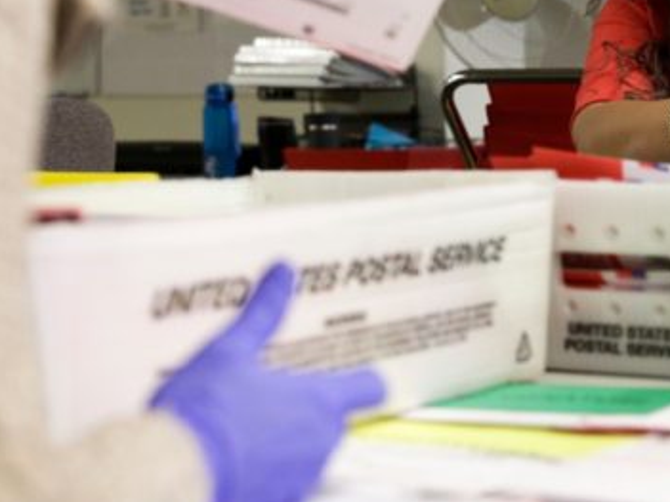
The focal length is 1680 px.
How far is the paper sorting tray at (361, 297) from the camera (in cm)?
114.1
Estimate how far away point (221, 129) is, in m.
4.492
